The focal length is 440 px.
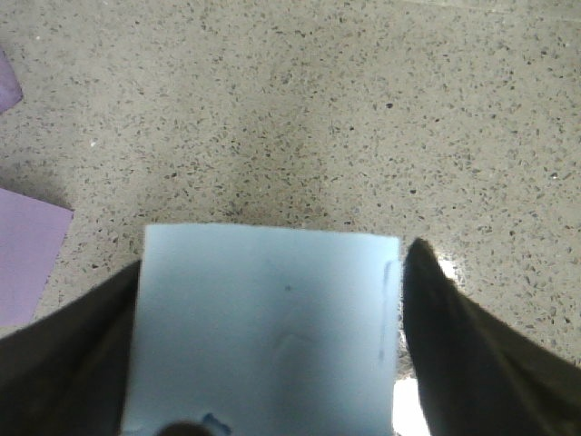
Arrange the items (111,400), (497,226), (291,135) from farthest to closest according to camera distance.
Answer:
(291,135) → (497,226) → (111,400)

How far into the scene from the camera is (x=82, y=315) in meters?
0.080

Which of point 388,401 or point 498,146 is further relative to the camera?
point 498,146

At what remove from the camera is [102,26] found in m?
0.262

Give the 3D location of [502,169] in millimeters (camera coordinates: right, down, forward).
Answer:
(104, -14, 220)

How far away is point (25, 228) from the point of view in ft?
0.673

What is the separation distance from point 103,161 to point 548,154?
22.9 centimetres

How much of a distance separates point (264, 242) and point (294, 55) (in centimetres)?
17.5

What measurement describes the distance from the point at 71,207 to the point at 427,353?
0.667ft

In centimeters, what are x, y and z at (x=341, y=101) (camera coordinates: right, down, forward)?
(2.7, -5.1, 23.7)

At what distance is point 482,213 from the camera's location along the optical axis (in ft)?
0.709

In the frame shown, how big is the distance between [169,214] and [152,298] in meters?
0.143

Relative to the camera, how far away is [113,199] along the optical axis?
23.6cm

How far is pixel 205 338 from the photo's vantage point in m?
0.091

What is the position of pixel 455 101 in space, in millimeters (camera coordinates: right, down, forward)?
(84, -50, 230)

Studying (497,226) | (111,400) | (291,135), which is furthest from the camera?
(291,135)

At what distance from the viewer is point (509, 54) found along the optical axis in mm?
233

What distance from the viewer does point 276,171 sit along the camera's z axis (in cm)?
23.1

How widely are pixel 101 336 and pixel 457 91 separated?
0.208m

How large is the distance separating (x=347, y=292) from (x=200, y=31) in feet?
0.680

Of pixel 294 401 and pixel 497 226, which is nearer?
pixel 294 401

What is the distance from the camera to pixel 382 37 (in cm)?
24.3

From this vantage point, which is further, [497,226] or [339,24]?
[339,24]
